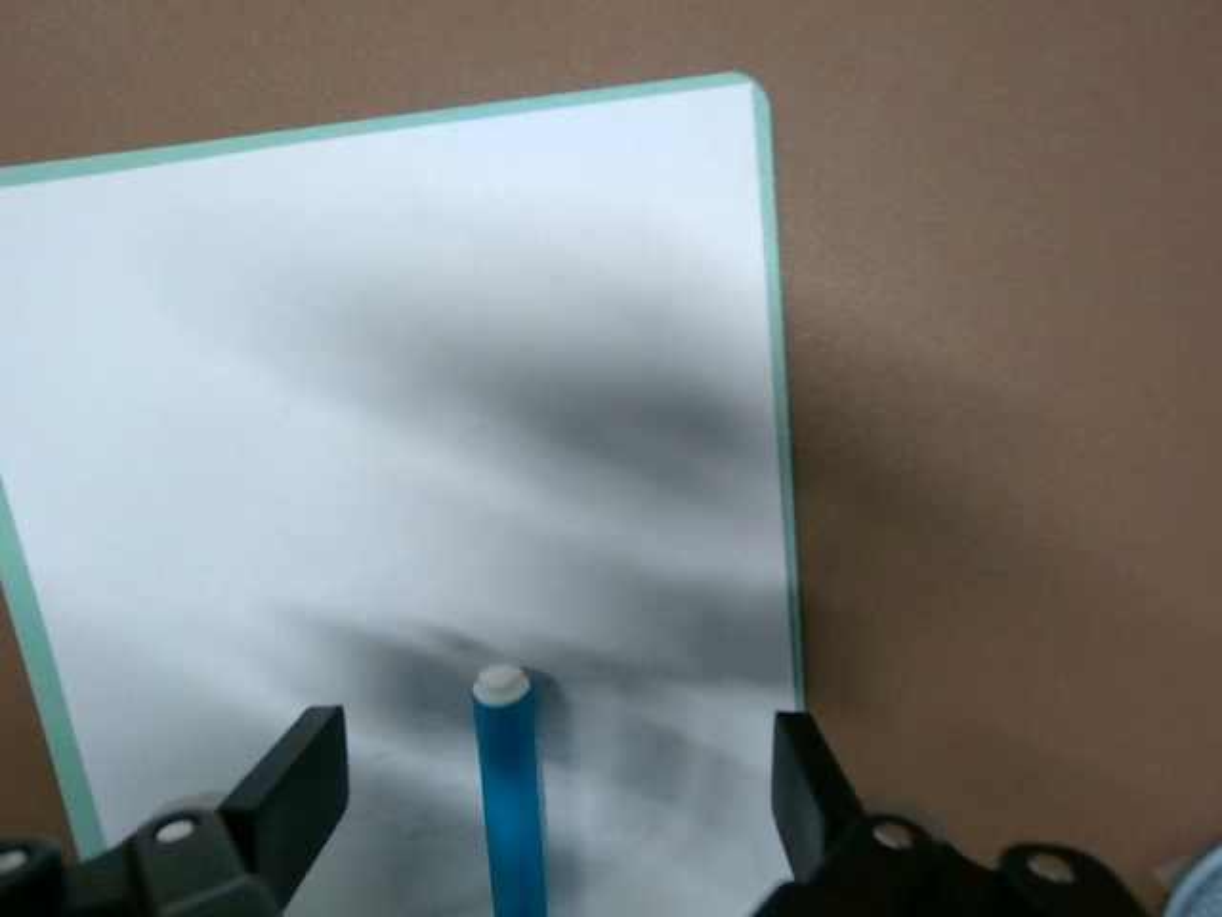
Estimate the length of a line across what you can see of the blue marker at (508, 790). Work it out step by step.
Actual size ≈ 1.6 cm
Edges: (482, 792), (541, 788)
Apparent size = √((541 - 482)² + (792 - 788)²) = 59 px
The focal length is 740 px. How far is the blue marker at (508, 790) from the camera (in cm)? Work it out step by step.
Depth = focal length · actual size / apparent size = 740 · 1.6 / 59 = 20.1 cm
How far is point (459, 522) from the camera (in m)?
0.197
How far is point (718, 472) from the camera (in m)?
0.191
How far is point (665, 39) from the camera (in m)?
0.173
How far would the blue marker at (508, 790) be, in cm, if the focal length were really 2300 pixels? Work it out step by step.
Depth = focal length · actual size / apparent size = 2300 · 1.6 / 59 = 62.4 cm
